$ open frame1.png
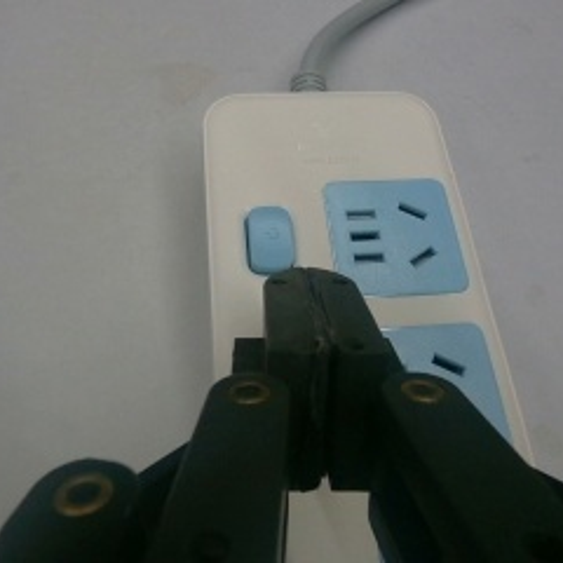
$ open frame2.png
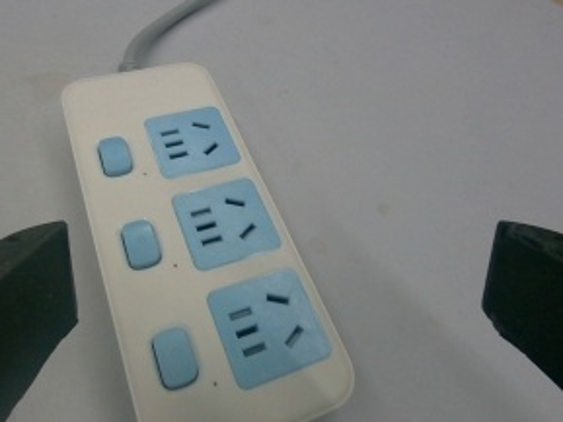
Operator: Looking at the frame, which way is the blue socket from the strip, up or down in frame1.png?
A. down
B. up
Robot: A
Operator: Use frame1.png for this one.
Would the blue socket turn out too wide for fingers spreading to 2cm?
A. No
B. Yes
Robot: B
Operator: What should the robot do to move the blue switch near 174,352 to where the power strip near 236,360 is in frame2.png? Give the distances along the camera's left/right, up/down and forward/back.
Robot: right: 2.0cm / down: 0.3cm / forward: 0.2cm
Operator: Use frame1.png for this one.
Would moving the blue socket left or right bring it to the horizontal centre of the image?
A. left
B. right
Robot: A
